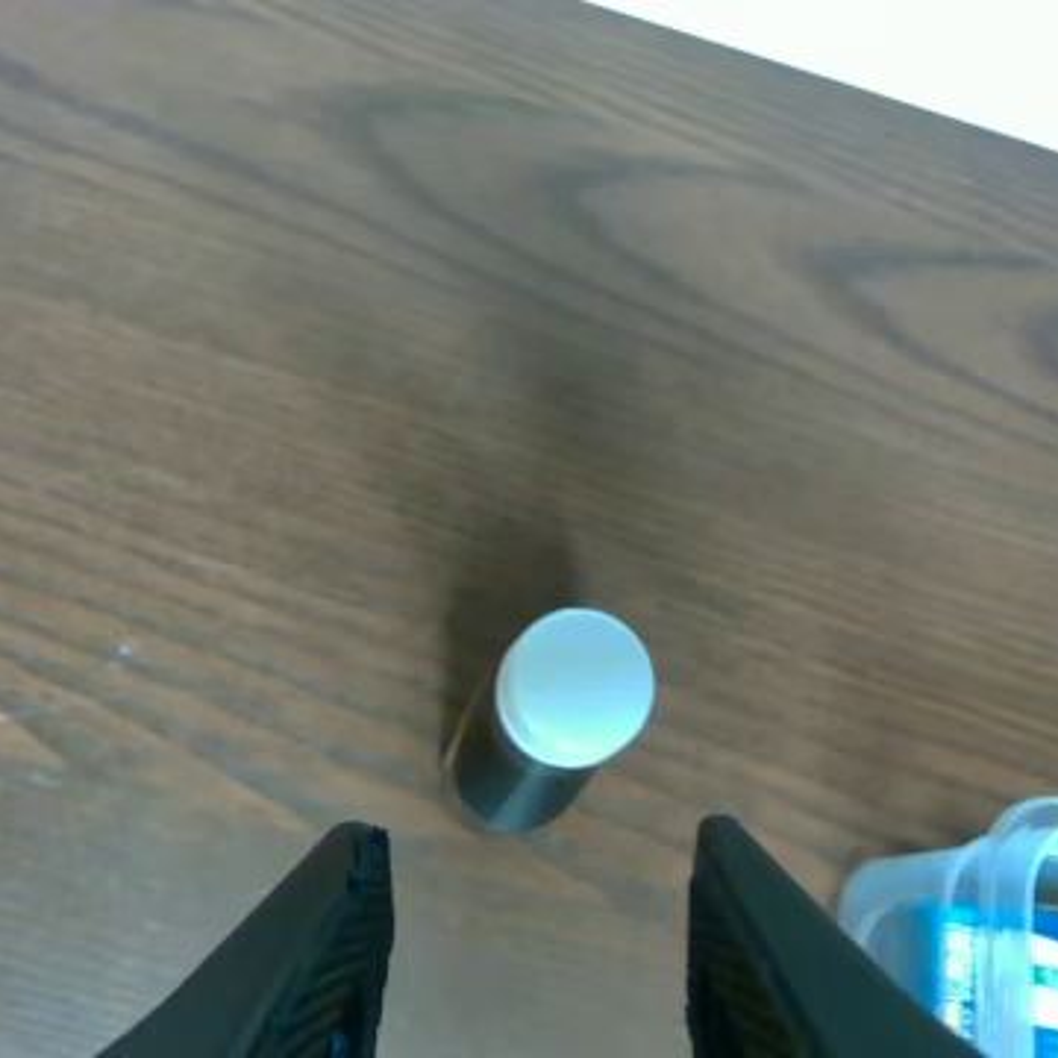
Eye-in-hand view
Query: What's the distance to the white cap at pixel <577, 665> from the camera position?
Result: The camera is 0.188 metres from the white cap at pixel <577, 665>.
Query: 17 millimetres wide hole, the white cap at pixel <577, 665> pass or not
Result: no
